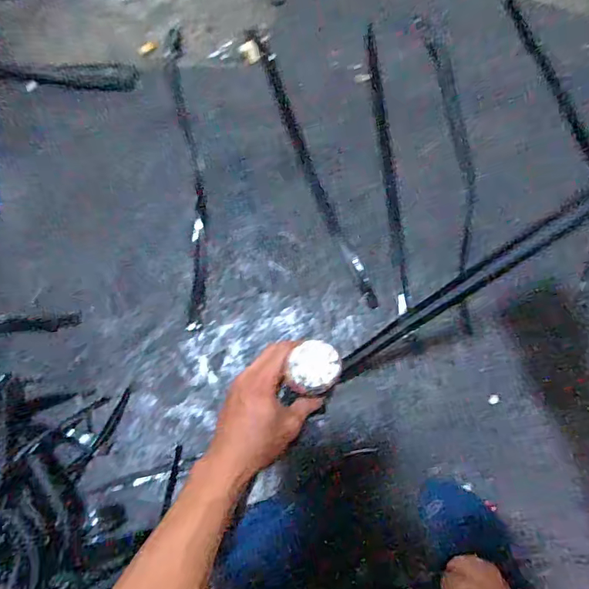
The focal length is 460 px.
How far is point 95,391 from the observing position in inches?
21.81

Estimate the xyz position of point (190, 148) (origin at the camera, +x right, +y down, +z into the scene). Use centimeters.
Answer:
(-14.3, -20.0, 63.1)

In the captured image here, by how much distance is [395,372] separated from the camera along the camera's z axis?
1.930ft

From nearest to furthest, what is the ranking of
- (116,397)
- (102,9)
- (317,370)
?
(317,370)
(116,397)
(102,9)

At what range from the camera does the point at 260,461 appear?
43.3 centimetres

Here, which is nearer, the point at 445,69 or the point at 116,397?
the point at 116,397

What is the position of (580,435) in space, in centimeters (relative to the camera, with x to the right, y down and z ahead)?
(34.1, 16.8, 54.9)

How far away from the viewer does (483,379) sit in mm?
580

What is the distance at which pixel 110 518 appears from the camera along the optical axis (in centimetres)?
50.1

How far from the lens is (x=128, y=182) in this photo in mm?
635

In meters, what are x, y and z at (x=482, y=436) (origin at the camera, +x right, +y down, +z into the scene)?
(0.235, 0.177, 0.575)

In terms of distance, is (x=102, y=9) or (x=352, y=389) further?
(x=102, y=9)

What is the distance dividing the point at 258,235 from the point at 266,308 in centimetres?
10.2

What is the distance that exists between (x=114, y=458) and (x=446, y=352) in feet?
1.377

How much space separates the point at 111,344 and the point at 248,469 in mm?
261

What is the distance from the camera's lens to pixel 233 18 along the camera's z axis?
70.4 centimetres

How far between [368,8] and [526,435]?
2.129 ft

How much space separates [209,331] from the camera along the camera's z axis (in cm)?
58.2

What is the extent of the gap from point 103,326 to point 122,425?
127mm

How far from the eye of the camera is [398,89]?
660 millimetres

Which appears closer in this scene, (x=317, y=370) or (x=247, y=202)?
(x=317, y=370)

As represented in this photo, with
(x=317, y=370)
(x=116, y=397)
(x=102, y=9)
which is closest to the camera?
(x=317, y=370)

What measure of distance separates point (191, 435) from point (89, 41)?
57.1 centimetres
